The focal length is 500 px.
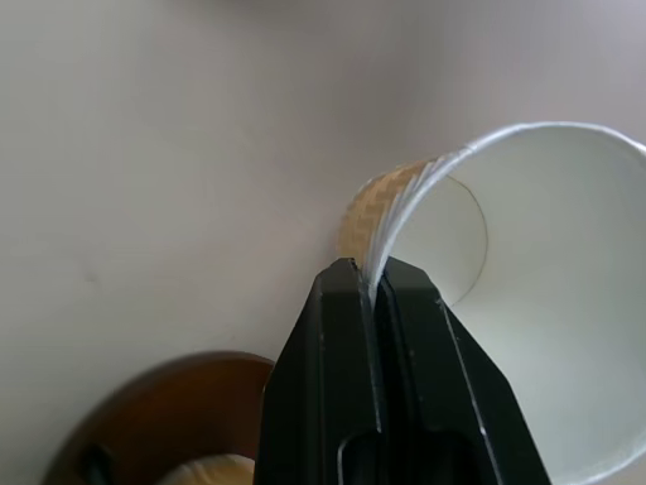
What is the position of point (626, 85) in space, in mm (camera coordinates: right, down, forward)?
(193, -100, 315)

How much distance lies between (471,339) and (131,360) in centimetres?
13.2

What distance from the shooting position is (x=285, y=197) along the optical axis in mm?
194

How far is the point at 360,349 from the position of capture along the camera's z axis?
0.217 feet

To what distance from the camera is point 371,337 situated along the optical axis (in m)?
0.07

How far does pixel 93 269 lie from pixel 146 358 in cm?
3.5

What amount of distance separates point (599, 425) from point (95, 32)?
0.17m

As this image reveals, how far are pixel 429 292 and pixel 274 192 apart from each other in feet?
0.40

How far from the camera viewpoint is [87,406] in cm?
16.1

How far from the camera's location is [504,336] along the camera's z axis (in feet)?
0.49

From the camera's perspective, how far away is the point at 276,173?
190 mm

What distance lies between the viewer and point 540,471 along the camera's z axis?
5.9 cm

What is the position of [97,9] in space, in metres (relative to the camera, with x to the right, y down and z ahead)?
(-0.070, -0.072, 0.149)

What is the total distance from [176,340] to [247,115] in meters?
0.09

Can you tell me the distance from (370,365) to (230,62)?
14.1 centimetres

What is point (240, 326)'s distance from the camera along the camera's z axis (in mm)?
189

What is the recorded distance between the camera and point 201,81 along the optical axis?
169 millimetres

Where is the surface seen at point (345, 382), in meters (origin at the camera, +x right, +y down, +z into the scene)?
(0.003, 0.017, 0.062)
